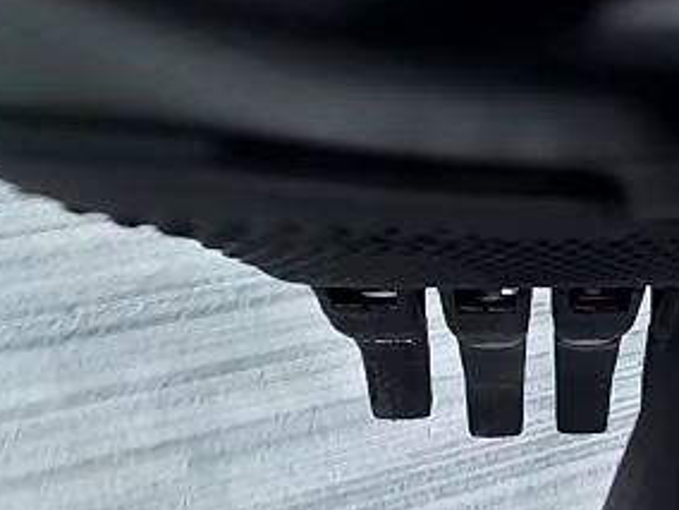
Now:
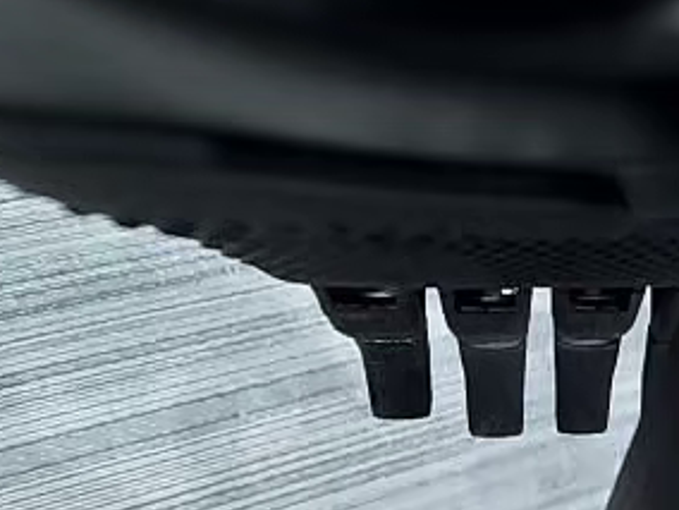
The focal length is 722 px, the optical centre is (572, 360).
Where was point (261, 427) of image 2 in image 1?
hidden
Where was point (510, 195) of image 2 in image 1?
on the gripper
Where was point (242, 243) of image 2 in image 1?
on the gripper
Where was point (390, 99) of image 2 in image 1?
on the gripper
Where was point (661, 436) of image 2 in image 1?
on the gripper
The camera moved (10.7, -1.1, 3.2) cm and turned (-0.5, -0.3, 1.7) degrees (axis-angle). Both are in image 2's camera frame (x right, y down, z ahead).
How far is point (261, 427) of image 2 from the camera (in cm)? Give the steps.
Match in image 1: hidden, so can't triangulate
Estimated depth: about 54.2 cm
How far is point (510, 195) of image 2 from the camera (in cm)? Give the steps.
Match in image 1: it moves with the camera, so can't triangulate
Estimated depth: about 6.4 cm
